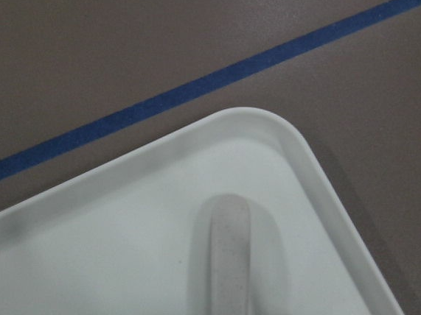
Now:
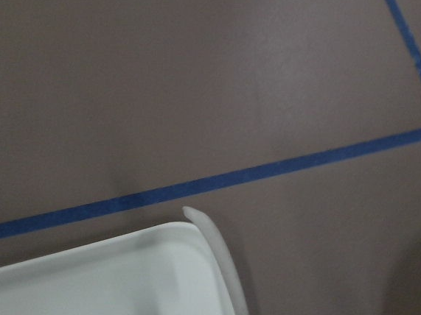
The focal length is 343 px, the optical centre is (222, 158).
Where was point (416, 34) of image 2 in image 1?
out of view
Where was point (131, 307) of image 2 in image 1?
[187, 228]
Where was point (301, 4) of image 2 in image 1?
out of view
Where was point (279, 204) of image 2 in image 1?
[343, 76]
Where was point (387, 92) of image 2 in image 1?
out of view
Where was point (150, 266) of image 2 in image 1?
[199, 177]
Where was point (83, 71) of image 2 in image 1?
out of view
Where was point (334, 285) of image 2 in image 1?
out of view
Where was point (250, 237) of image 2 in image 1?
[316, 121]
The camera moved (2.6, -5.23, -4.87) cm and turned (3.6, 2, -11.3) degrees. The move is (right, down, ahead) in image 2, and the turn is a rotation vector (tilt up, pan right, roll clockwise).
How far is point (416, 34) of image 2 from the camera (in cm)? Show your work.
Same point in image 1: out of view, so can't triangulate
Depth by eye ≈ 29.4 cm
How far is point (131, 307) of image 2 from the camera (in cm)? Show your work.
Same point in image 1: (187, 228)
Lens distortion: small
Without the rotation = (187, 228) rotated by (-3.6, -2, 11.3) degrees = (159, 241)
Disparity in y = 241 - 307 = -66 px
Pixels from centre = 241 - 158 = 83 px
Depth = (focal length · move down - pixels from centre · move ahead) / disparity = (343 · (-5.23) - 83 · (-4.87)) / (-66) = (-1793.89 - (-404.21)) / (-66) = -1389.68 / (-66) = 21.1 cm
